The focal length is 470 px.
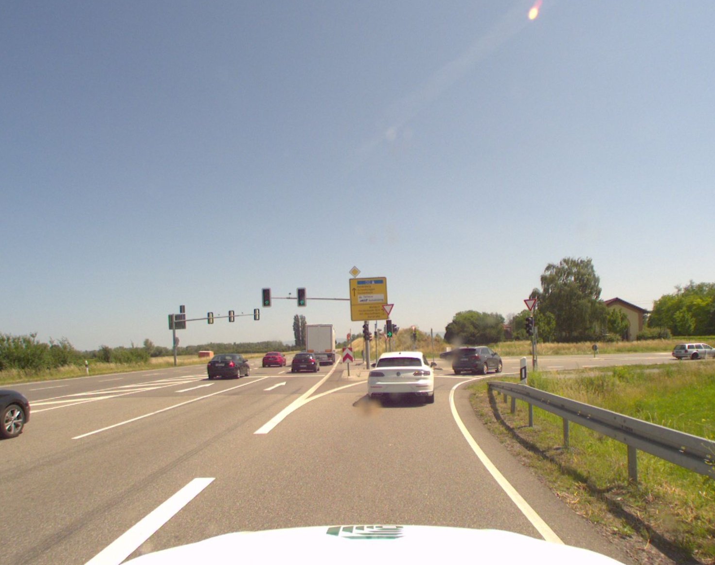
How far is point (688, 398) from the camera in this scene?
22.7m

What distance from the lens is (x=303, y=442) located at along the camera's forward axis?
7.56 m

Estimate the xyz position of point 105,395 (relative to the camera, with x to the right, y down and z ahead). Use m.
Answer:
(-9.59, 4.23, 17.48)

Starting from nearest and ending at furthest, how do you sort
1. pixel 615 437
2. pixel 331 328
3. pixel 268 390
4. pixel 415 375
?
pixel 615 437 → pixel 415 375 → pixel 268 390 → pixel 331 328

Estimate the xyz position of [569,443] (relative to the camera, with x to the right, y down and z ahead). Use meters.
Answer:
(3.21, 2.40, 6.89)

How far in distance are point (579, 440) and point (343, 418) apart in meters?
4.79

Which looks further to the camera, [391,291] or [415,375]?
[391,291]

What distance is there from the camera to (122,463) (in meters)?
6.37

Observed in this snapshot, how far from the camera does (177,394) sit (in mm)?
16933

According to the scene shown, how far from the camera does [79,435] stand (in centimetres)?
870

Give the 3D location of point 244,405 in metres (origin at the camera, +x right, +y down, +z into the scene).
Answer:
(-3.22, 3.45, 13.05)

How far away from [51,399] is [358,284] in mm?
20959

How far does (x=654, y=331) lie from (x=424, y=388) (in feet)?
272

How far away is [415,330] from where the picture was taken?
77.5 m

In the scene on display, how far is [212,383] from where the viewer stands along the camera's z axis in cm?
2256

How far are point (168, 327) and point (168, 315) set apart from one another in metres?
1.48

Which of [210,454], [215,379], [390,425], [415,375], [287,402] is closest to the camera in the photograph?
[210,454]

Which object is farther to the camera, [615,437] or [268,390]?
[268,390]

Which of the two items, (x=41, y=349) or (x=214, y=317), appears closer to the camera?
(x=41, y=349)

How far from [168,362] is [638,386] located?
48.3 m

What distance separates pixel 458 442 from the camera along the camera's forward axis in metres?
7.31

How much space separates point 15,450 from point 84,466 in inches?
89.3

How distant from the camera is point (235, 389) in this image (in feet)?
62.4
